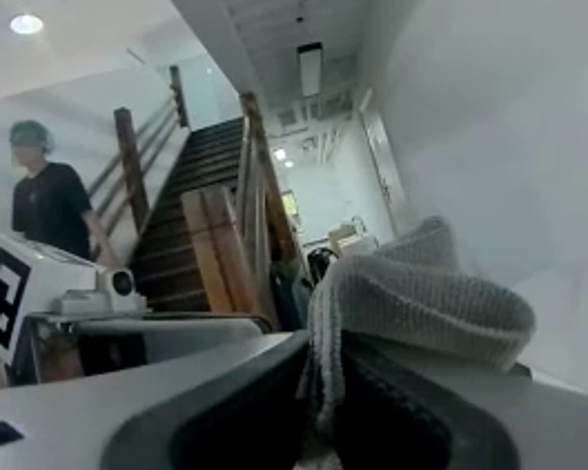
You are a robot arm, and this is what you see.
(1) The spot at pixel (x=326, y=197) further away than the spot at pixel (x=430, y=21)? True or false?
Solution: true
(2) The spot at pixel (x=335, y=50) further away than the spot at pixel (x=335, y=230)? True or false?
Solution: false
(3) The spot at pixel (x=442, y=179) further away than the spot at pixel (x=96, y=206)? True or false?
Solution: false
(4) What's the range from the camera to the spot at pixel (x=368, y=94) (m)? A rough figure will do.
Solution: 3.3
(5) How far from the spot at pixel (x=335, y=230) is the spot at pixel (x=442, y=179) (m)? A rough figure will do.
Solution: 2.5
